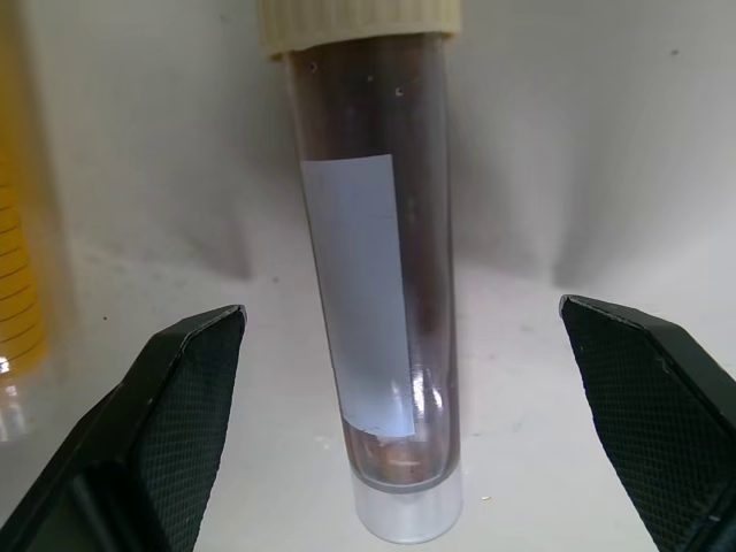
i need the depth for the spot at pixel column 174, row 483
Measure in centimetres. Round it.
6
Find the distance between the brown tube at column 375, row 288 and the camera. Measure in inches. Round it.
3
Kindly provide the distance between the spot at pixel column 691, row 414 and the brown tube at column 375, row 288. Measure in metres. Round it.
0.05
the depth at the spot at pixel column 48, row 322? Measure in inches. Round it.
5
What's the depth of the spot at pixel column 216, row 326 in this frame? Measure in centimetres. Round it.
8
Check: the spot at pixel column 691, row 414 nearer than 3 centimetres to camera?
nope
